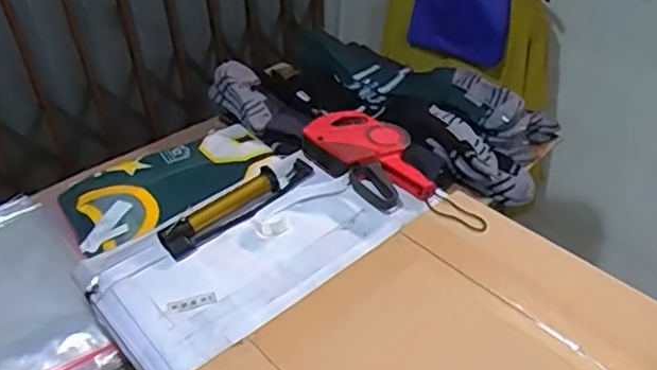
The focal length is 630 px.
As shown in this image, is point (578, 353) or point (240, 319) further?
point (240, 319)

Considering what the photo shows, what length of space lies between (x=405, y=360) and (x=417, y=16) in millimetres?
1194

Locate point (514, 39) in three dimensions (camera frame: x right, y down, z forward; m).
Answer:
(0.473, -0.370, 1.603)

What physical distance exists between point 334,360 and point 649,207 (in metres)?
1.498

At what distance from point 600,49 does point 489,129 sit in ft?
2.555

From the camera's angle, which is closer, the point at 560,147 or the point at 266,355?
the point at 266,355

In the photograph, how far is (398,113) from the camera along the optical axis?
120.4 cm

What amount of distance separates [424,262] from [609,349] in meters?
0.235

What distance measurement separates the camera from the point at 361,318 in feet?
2.407

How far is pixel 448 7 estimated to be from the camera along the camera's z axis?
1604mm

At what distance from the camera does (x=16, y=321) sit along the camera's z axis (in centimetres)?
90.5

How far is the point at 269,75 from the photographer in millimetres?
1414

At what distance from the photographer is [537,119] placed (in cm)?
123.6

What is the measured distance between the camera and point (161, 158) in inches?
46.15

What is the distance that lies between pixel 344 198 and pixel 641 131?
47.95 inches

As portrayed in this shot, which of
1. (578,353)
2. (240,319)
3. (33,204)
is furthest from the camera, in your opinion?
(33,204)

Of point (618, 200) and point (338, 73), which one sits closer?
point (338, 73)

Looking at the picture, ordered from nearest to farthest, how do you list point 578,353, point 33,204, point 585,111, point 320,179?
point 578,353 < point 320,179 < point 33,204 < point 585,111

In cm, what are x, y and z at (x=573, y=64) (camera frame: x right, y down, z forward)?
(69.7, -34.4, 178.8)

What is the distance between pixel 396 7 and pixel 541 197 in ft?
2.459

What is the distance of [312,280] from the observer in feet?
2.677

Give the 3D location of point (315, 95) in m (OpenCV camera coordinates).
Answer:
(-0.027, -0.190, 1.340)

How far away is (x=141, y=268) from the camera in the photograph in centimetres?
83.4
